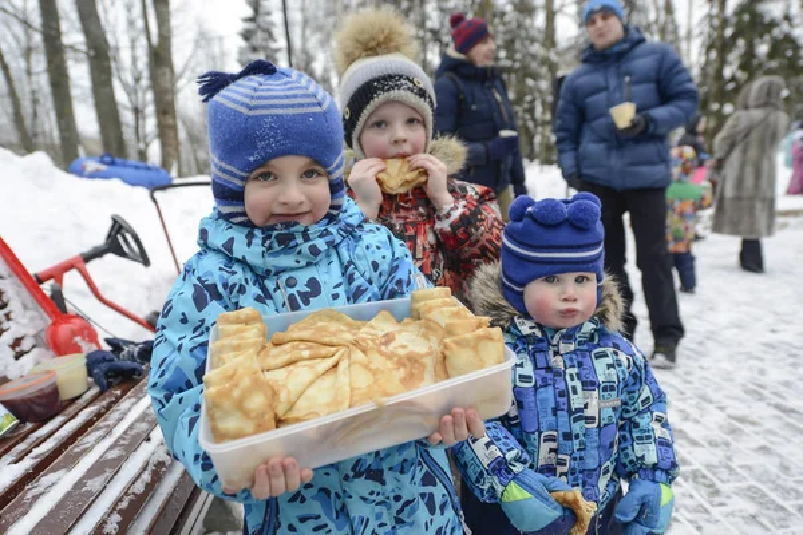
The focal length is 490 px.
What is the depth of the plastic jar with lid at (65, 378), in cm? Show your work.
Endpoints: (29, 373), (87, 373)
Physical span ≈ 27.2 cm
Span in the image = 87 − 29 = 58 px
Distance from the camera = focal length × physical span ÷ span in the image = 490 × 27.2 ÷ 58 = 229.8 cm
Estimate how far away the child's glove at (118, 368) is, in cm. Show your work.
Endpoints: (87, 370), (144, 370)
Physical span ≈ 27.7 cm
Span in the image = 144 − 87 = 57 px
Distance from the camera = focal length × physical span ÷ span in the image = 490 × 27.7 ÷ 57 = 238.1 cm
